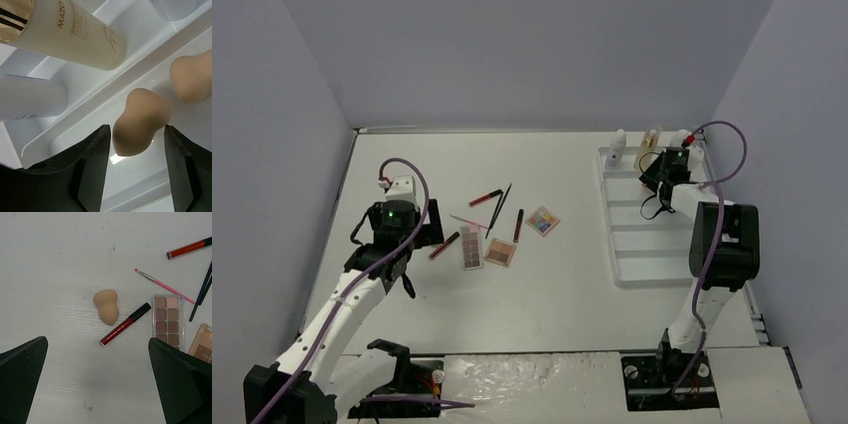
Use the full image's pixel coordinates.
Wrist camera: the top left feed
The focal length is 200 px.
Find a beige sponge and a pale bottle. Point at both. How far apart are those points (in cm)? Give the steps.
Beige sponge: pixel (141, 120), depth ≈ 13.8 cm
Pale bottle: pixel (67, 29), depth ≈ 12.4 cm
Difference in the image plane ≈ 7.5 cm
Depth difference = 13.8 - 12.4 = 1.4 cm
Distance = √(difference in the image plane² + depth difference²) = √(7.5² + 1.4²) = 7.6 cm
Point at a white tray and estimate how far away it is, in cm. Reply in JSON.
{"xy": [194, 29], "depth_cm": 16.0}
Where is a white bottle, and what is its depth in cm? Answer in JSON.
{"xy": [17, 97], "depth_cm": 17.2}
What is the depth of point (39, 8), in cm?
10.3
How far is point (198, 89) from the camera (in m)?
0.145
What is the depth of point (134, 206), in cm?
19.4
